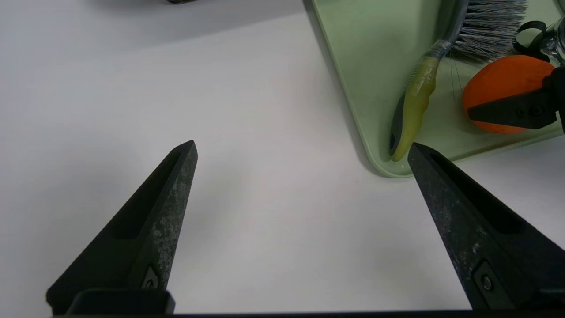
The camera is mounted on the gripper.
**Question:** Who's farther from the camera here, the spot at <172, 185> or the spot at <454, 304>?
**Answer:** the spot at <454, 304>

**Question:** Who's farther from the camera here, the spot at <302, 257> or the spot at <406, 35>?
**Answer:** the spot at <406, 35>

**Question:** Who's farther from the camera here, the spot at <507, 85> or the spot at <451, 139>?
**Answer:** the spot at <451, 139>

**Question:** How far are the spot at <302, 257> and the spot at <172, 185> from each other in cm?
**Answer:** ~21.0 centimetres

